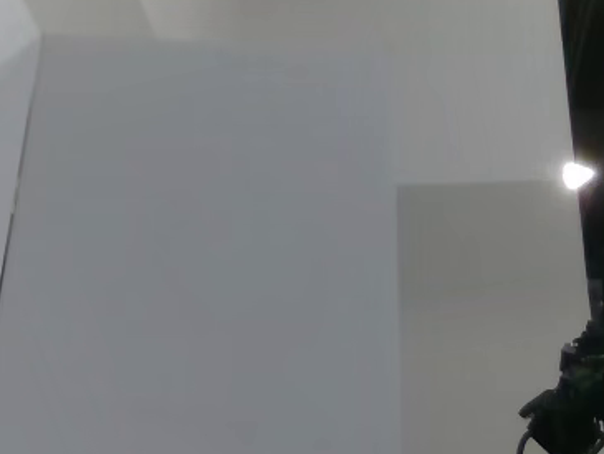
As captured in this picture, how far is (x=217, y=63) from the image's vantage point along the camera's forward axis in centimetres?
107.5

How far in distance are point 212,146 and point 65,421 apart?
31.6cm

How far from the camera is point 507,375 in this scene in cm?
196.6

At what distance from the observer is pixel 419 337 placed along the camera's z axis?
2022 millimetres

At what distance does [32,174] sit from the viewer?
99.6cm

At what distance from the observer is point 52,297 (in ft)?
3.056

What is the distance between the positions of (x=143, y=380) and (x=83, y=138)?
274mm

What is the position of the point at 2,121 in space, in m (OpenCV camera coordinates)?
(-0.292, -0.103, 0.967)

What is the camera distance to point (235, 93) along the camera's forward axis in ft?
3.463

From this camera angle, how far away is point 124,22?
1.508m

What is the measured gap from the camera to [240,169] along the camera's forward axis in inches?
39.71

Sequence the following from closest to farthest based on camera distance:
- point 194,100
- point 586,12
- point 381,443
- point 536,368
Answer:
point 381,443 → point 194,100 → point 536,368 → point 586,12

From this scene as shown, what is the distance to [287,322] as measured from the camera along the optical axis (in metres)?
0.928

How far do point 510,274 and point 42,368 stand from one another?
1336 mm

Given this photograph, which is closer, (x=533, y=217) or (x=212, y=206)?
(x=212, y=206)

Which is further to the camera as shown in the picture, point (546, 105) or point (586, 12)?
point (586, 12)

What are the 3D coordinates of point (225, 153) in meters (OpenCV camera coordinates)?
(-0.077, -0.075, 1.018)

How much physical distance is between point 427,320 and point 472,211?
10.37 inches

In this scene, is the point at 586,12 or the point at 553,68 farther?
the point at 586,12

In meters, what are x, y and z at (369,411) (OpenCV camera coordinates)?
(0.059, 0.162, 0.891)

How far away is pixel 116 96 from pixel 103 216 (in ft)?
0.476

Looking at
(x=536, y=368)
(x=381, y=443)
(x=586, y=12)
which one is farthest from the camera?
(x=586, y=12)

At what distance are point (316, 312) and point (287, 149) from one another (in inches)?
7.17
